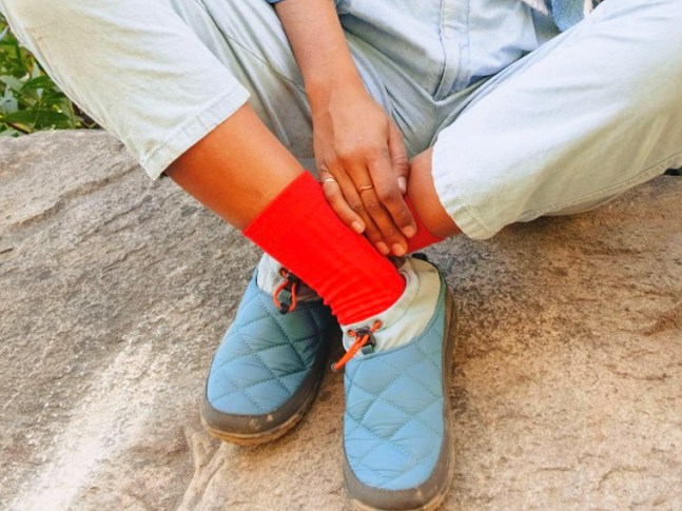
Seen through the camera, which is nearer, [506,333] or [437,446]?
[437,446]

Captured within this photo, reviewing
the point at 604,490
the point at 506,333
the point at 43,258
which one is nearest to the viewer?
the point at 604,490

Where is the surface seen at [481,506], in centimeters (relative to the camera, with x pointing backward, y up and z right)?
(-111, -28, 16)

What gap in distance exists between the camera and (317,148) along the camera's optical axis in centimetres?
126

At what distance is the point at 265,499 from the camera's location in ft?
3.92

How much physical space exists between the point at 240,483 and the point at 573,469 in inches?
15.8

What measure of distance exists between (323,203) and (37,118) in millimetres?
1487

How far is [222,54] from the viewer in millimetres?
1284

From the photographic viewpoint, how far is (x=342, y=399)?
4.28 feet

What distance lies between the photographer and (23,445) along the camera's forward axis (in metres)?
1.43

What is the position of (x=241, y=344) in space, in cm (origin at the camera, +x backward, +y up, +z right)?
(-129, -11, -13)

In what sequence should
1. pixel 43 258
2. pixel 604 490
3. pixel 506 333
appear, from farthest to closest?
pixel 43 258 → pixel 506 333 → pixel 604 490

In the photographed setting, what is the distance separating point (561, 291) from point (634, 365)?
17cm

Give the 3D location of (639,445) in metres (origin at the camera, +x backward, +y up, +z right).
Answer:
(-1.14, -0.22, 0.35)

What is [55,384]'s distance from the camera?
1509mm

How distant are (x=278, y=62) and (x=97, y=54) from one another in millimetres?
260

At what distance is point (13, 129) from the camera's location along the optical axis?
2.58 metres

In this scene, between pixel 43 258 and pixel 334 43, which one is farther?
pixel 43 258

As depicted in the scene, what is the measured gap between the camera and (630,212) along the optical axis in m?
1.54

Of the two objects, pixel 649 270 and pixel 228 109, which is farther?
pixel 649 270

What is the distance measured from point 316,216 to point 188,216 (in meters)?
0.66

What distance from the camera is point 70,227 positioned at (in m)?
1.84

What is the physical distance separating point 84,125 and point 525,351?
1707mm
